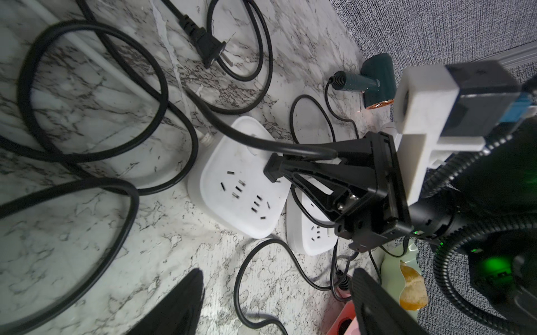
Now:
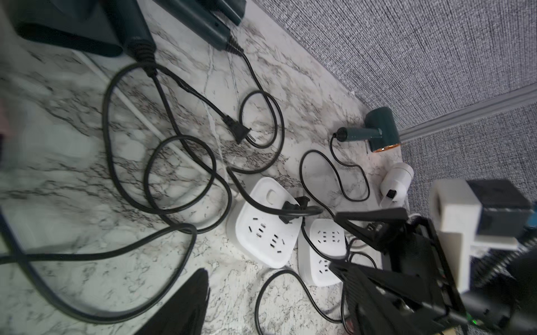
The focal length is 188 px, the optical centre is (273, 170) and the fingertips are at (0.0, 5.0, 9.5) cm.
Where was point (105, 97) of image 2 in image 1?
out of view
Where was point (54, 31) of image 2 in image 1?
out of view
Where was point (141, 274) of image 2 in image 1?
[37, 261]
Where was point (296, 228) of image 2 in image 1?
[285, 188]
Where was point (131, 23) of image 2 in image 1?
out of view
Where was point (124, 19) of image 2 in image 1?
out of view
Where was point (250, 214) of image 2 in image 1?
[223, 164]
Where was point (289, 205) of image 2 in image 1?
[277, 157]
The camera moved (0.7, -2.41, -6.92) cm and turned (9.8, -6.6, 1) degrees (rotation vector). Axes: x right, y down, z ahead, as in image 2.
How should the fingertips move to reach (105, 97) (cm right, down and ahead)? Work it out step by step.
Match in image 1: out of view, so can't triangulate
Depth ≈ 18.4 cm
Right of the camera ≈ -16.5 cm
Down from the camera ≈ -6.8 cm
From the fingertips = (right, down, depth) - fingertips = (-16.5, -6.8, 18.4) - (0.0, 5.0, 9.5) = (-16.5, -11.8, 8.9) cm
Would the fingertips close on that exact spot? no
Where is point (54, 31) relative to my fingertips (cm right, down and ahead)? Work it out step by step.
Match in image 1: out of view, so can't triangulate
Depth ≈ 14.9 cm
Right of the camera ≈ -17.4 cm
Down from the camera ≈ -10.3 cm
From the fingertips = (right, down, depth) - fingertips = (-17.4, -10.3, 14.9) - (0.0, 5.0, 9.5) = (-17.4, -15.3, 5.4) cm
Would the fingertips close on that exact spot? no
